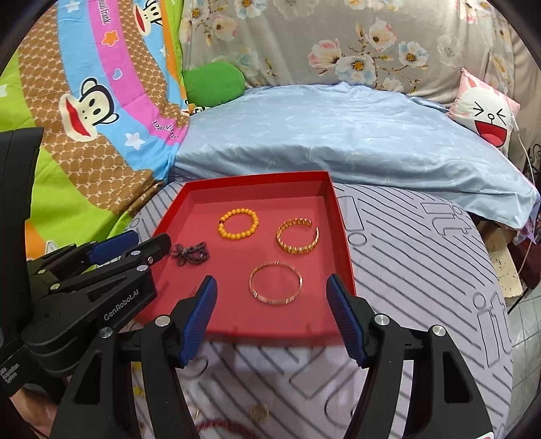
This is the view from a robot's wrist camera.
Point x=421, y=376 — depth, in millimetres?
about 47 millimetres
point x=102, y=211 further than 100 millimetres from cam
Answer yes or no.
yes
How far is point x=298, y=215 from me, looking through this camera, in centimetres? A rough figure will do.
about 31 centimetres
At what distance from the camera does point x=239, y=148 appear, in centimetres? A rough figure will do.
about 45 centimetres
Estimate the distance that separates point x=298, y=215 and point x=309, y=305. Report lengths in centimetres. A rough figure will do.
about 14 centimetres
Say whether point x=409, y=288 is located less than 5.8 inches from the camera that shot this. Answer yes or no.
no
